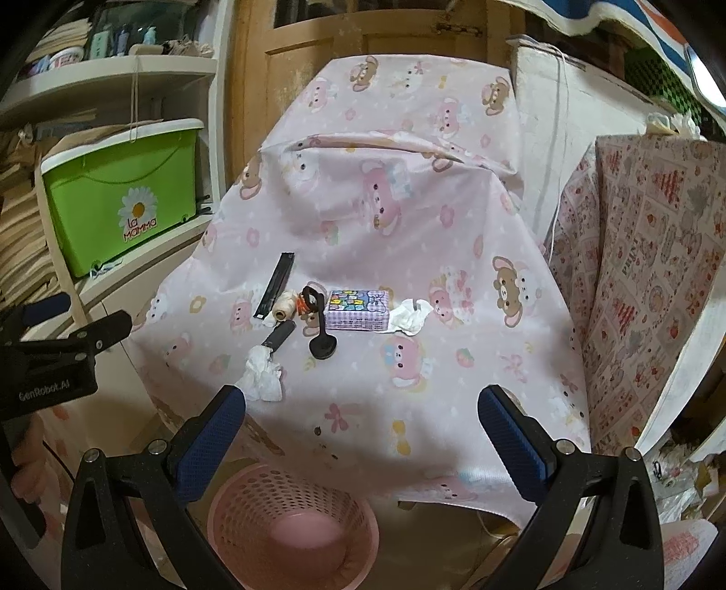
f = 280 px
[INFO] the black strip at 274,283 to the crumpled white tissue at 264,374 dist: 146 millimeters.
[INFO] pixel 234,261 → the dark cylinder at 282,336 length: 149 millimeters.
[INFO] the black strip at 274,283 distance from lens: 350 millimeters.
